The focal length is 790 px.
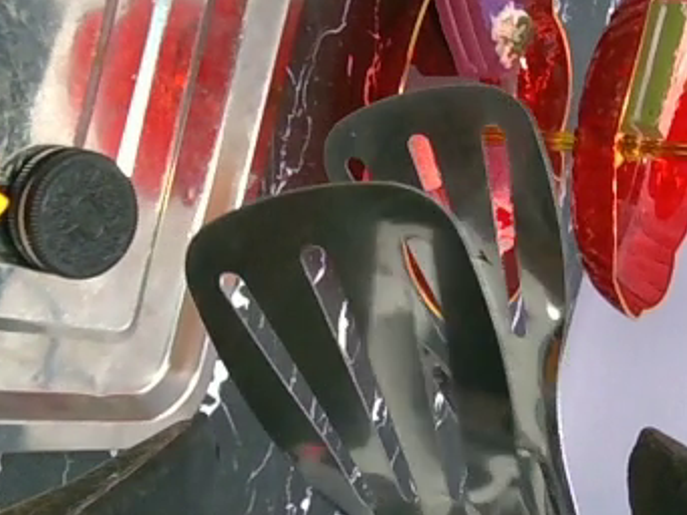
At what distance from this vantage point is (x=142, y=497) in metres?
0.108

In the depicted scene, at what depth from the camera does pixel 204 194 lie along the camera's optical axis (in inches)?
13.87

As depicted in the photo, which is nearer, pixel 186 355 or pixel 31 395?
pixel 31 395

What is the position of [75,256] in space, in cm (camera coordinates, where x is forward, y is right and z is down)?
(28.8, -9.3, 0.0)

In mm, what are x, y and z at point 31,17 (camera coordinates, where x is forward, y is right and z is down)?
(278, -101, -78)

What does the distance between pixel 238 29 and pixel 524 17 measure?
0.210 m

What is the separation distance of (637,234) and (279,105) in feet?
0.755

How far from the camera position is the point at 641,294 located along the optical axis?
45.5 cm

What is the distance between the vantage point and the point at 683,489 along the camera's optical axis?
10.0 cm

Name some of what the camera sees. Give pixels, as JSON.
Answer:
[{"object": "slotted heads", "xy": [401, 314]}]

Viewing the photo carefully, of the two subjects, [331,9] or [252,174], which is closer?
[252,174]

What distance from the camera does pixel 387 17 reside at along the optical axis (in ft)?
1.457

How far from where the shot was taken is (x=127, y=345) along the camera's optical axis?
0.332 meters

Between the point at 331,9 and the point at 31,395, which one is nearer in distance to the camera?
the point at 31,395

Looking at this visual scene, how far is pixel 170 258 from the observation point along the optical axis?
34.4cm

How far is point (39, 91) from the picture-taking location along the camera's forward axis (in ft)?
0.932

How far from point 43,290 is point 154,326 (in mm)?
56

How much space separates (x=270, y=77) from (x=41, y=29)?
0.109m
